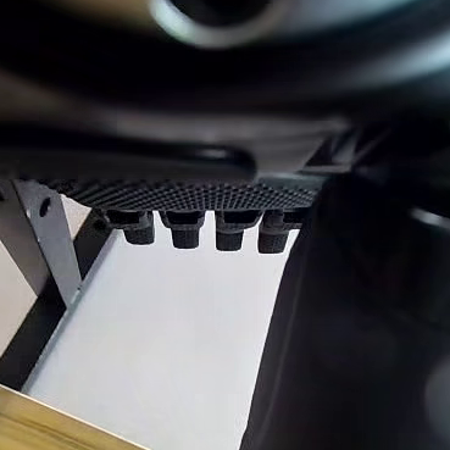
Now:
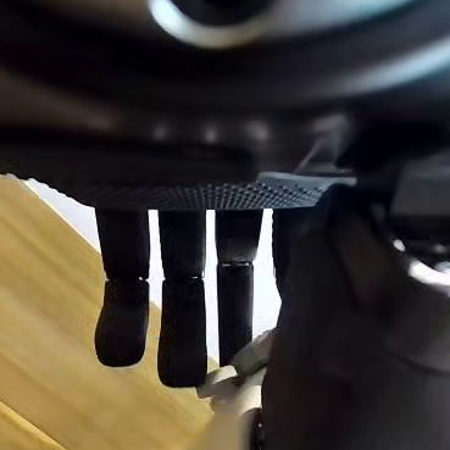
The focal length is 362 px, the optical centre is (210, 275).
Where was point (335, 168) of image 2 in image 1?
on the gripper
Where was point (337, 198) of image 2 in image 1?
on the gripper
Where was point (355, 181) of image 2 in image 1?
on the gripper
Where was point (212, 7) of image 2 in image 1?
on the gripper
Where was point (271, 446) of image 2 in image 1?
on the gripper
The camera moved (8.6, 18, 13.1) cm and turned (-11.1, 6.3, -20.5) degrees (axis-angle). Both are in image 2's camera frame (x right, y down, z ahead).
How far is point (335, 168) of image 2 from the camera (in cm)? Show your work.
Same point in image 1: it moves with the camera, so can't triangulate
Estimated depth ~ 5.3 cm
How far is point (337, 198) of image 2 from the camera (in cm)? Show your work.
Same point in image 1: it moves with the camera, so can't triangulate
Estimated depth ~ 5.5 cm
